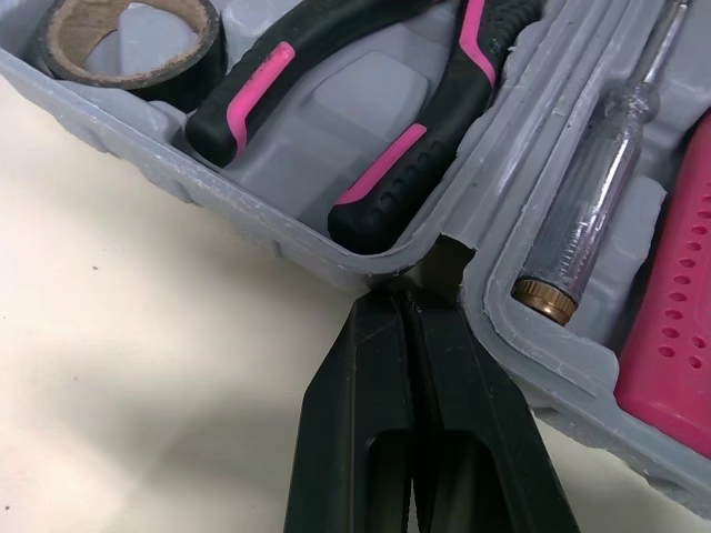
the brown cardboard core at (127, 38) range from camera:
4.2 inches
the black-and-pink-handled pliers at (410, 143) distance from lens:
3.8 inches
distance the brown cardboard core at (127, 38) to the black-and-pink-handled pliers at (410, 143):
3.0 inches
